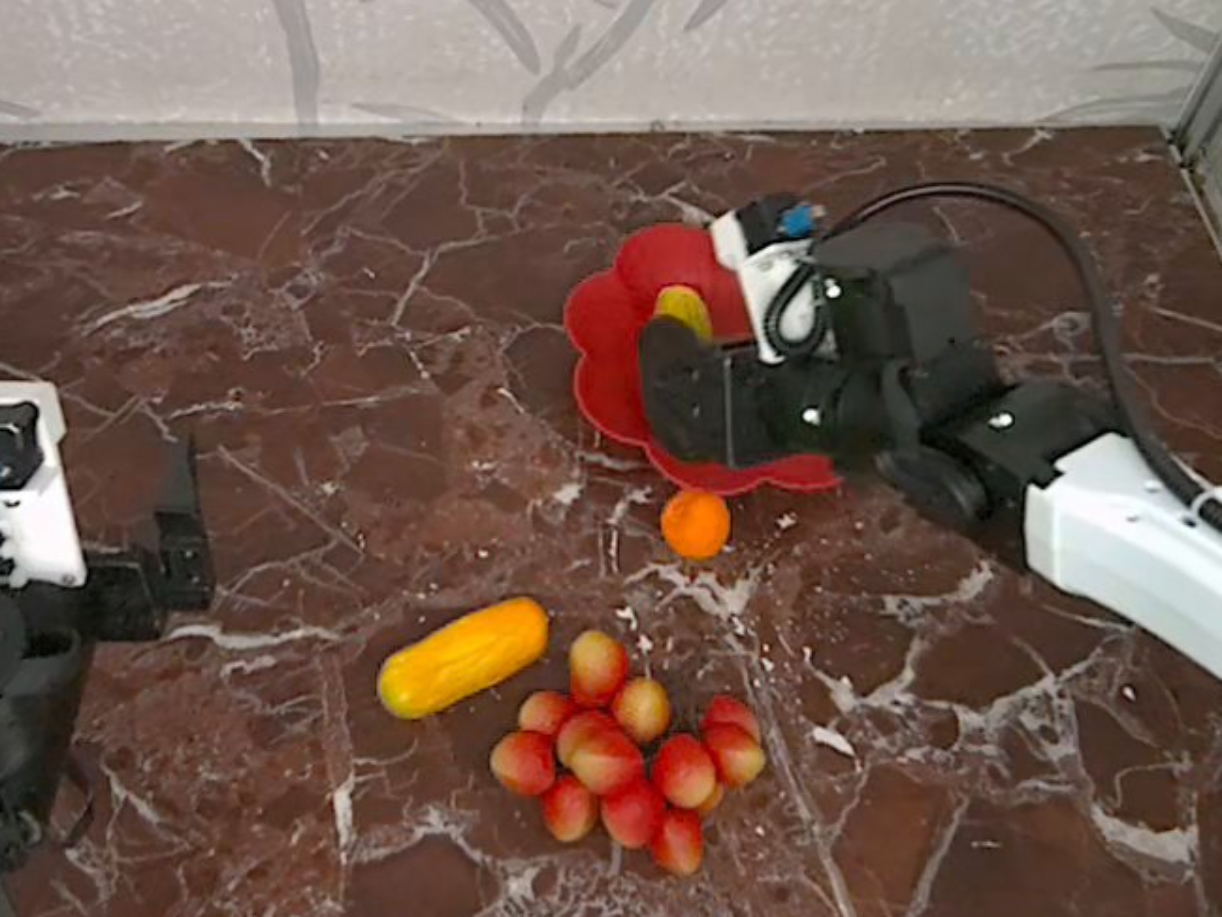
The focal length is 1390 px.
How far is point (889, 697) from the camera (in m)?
0.913
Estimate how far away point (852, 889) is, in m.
0.837
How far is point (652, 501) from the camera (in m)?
1.002
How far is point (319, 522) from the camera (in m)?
0.997
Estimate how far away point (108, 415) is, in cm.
105.1
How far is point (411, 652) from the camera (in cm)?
90.0
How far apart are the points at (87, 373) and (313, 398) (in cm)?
17.8
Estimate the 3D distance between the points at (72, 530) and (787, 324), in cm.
38.9
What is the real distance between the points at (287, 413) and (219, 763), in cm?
26.7
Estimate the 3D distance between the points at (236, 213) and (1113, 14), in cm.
77.5
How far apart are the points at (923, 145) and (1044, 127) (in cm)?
12.7
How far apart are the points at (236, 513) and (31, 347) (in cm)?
23.1
